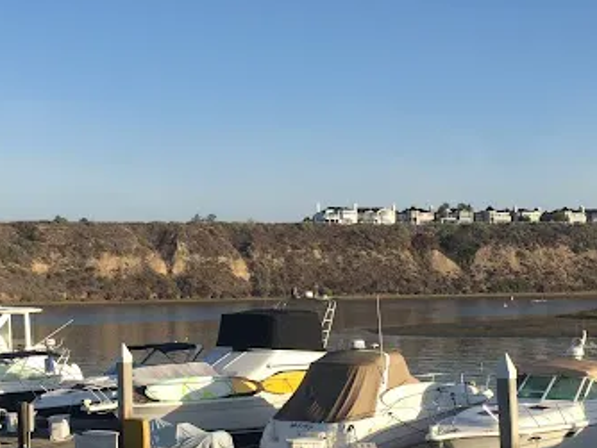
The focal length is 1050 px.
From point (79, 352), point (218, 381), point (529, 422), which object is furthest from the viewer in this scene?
point (79, 352)

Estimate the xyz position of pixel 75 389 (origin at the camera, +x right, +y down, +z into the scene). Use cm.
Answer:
(-693, 520, 3274)

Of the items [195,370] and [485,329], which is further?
[485,329]

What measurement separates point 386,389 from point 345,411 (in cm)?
201

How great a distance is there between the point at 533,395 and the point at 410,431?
10.5ft

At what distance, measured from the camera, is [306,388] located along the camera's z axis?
84.4ft

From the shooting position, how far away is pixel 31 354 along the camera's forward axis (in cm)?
3643

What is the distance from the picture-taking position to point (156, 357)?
38616mm

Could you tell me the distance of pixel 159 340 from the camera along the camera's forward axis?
62775mm

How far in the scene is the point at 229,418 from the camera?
102ft

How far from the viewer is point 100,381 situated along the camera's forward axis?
33699 mm

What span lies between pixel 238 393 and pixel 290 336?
9.35ft

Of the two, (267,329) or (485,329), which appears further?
(485,329)

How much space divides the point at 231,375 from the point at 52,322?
167 ft

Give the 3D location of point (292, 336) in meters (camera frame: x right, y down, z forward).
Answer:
(-0.19, 3.59, 33.18)

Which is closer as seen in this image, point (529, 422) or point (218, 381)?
point (529, 422)

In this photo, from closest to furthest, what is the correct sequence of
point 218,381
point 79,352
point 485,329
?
point 218,381, point 79,352, point 485,329

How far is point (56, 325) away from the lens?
3011 inches

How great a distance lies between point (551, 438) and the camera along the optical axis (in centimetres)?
2422

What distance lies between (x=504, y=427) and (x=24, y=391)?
1951cm

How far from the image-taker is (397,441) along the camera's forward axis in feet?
84.7

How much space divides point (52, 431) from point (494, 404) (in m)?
11.8

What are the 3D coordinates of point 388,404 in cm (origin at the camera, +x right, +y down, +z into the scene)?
(226, 453, 2609)
